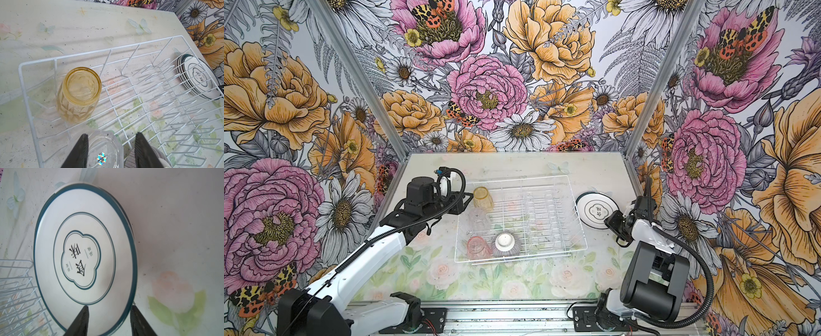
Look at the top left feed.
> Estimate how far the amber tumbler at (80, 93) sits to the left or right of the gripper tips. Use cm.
Left: 4.7 centimeters.
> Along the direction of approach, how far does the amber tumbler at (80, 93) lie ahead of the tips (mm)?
~98 millimeters.
